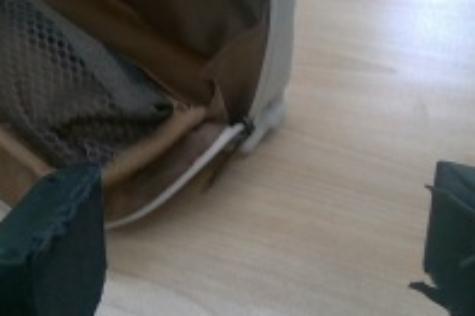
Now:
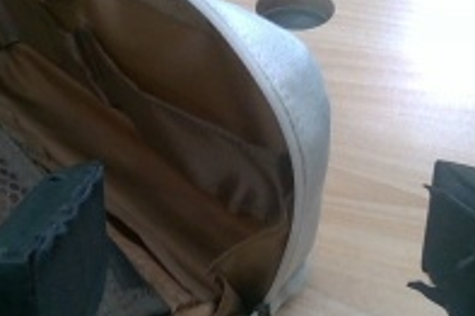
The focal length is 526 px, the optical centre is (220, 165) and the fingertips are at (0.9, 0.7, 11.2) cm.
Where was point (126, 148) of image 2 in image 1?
[126, 33]
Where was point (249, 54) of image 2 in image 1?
out of view
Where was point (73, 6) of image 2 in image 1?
out of view
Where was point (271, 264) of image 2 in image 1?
[253, 77]
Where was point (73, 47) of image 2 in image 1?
out of view
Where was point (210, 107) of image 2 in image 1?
out of view
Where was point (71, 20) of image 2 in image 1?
out of view
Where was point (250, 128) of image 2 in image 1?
out of view
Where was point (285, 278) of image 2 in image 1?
[265, 100]
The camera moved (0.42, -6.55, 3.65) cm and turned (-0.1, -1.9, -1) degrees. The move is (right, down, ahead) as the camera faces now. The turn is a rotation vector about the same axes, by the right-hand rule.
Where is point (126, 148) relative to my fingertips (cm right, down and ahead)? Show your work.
Same point in image 1: (126, 33)
Lens distortion: small
Corrected for the turn = (126, 33) rotated by (0.1, 1.9, 1) degrees = (146, 31)
Parallax in y = 31 - 148 = -117 px
Pixels from centre = 31 - 165 = -134 px
Depth = (focal length · move down - pixels from centre · move ahead) / parallax = (526 · (-6.55) - (-134) · 3.65) / (-117) = (-3445.3 - (-489.1)) / (-117) = -2956.2 / (-117) = 25.3 cm
Right of the camera = (x - centre x) · depth / focal length = (126 - 220) · 25.3 / 526 = -4.5 cm
Down from the camera = (y - centre y) · depth / focal length = (148 - 165) · 25.3 / 526 = -0.8 cm
From the fingertips = (right, down, depth) - fingertips = (-4.5, -0.8, 25.3) - (0.9, 0.7, 11.2) = (-5.4, -1.5, 14.1) cm
Would closing now pinch that exact spot? no
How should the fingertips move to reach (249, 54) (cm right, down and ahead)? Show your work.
Same point in image 1: out of view, so can't triangulate
Depth by eye ≈ 13.2 cm
Right of the camera = (x - centre x) · depth / focal length = (249 - 220) · 13.2 / 526 = 0.7 cm
Down from the camera = (y - centre y) · depth / focal length = (54 - 165) · 13.2 / 526 = -2.8 cm
From the fingertips = (right, down, depth) - fingertips = (0.7, -2.8, 13.2) - (0.9, 0.7, 11.2) = (-0.2, -3.5, 2.0) cm
Would closing now pinch that exact spot? no
